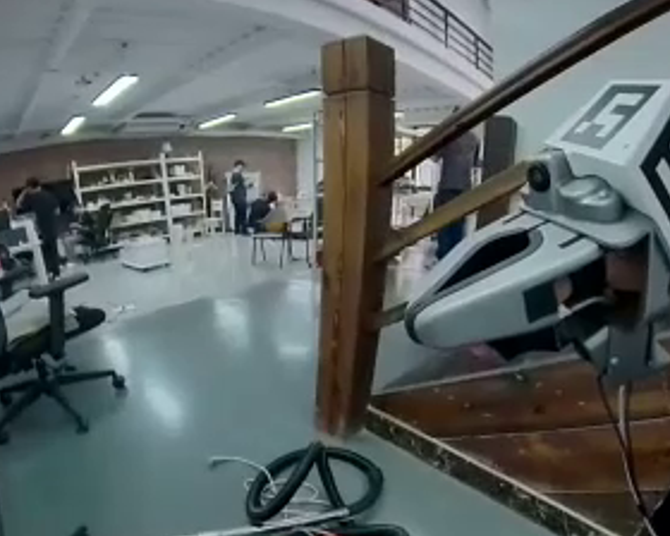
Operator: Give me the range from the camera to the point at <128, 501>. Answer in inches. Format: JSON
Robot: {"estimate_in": 32.6}
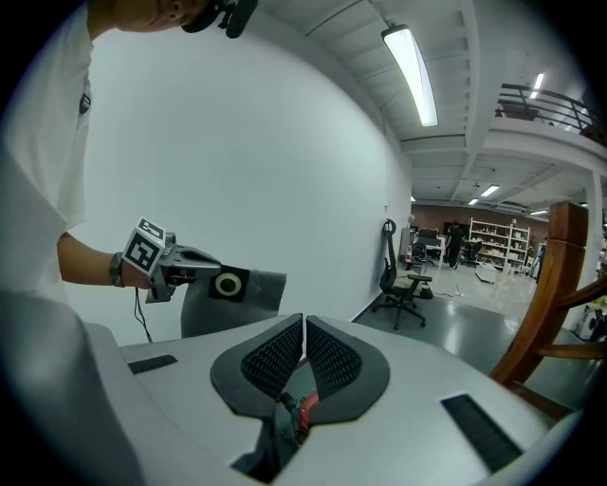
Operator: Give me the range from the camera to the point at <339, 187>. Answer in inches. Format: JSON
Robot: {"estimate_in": 35.0}
